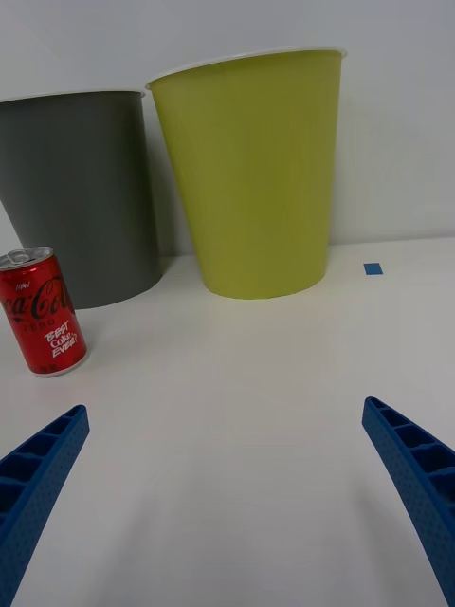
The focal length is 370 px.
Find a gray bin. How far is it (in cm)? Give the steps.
Pixel: (89, 191)
Edges: (64, 93), (90, 307)
Size in pixels = sqrt((90 - 64)**2 + (307 - 93)**2) = 216 px
Actual size ~ 22.9 cm
Distance from the camera = focal length * actual size / size in pixels = 370 * 22.9 / 216 = 39.2 cm
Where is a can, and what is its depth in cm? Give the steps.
Pixel: (41, 311)
Edges: (18, 250), (59, 372)
Size in pixels = sqrt((59 - 18)**2 + (372 - 250)**2) = 129 px
Actual size ~ 11.0 cm
Distance from the camera = focal length * actual size / size in pixels = 370 * 11.0 / 129 = 31.6 cm
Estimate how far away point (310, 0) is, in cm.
41.9
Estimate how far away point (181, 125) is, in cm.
34.8
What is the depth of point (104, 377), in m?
0.318
